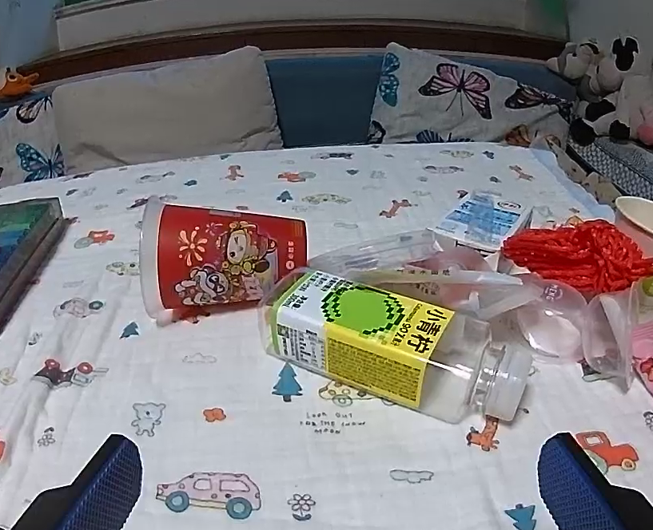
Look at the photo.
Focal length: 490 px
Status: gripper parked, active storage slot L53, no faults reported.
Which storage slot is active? Slot L53
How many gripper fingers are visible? Two
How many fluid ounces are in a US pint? 16 fluid ounces
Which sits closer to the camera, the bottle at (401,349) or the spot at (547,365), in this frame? the bottle at (401,349)
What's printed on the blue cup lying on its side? The cup lying on its side is red, not blue, and it has cartoon characters printed on it.
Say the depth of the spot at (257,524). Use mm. 212 mm
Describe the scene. A red paper cup and a clear plastic bottle lie on a white cloth printed with cars, trees and animals. Clear plastic items and a bundle of red cord are piled to the right. Behind them are pillows, some with butterflies, and plush toys in the corner.
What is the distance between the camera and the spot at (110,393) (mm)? 288 mm
